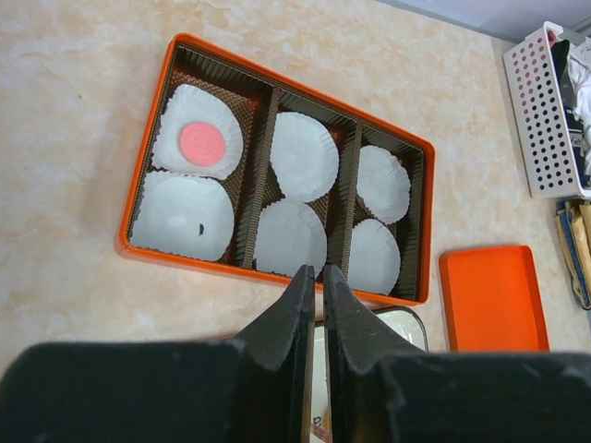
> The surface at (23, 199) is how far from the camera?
Roughly 0.331 m.
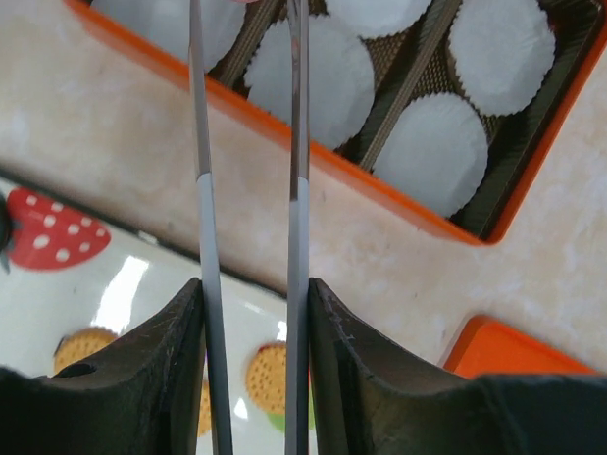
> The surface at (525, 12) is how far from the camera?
Roughly 0.334 m.
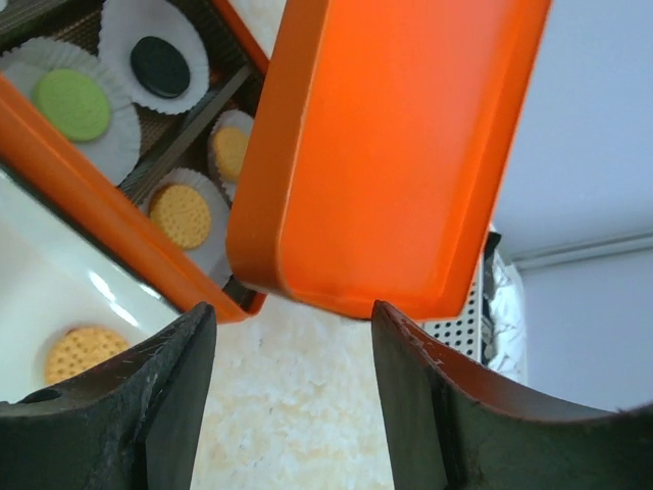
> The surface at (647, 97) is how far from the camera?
Roughly 0.569 m.
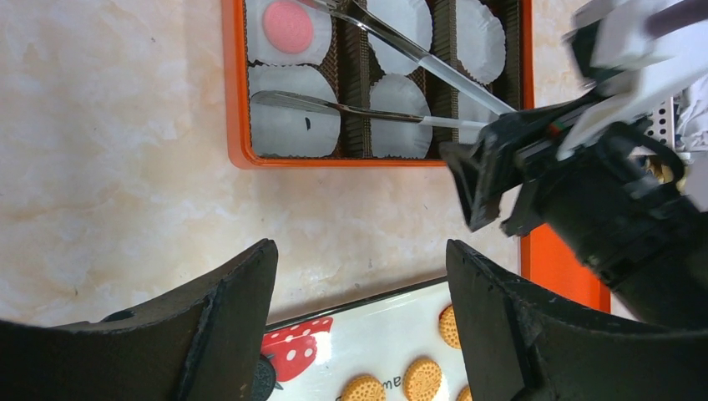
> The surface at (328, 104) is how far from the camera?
Roughly 0.328 m.
